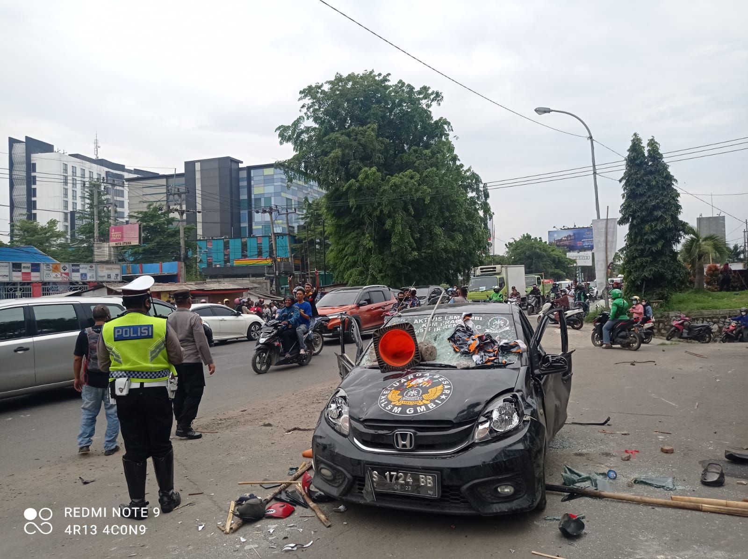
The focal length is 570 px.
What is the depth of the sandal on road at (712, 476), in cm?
471.1
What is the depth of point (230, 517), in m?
4.117
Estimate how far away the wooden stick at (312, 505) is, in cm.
422.9
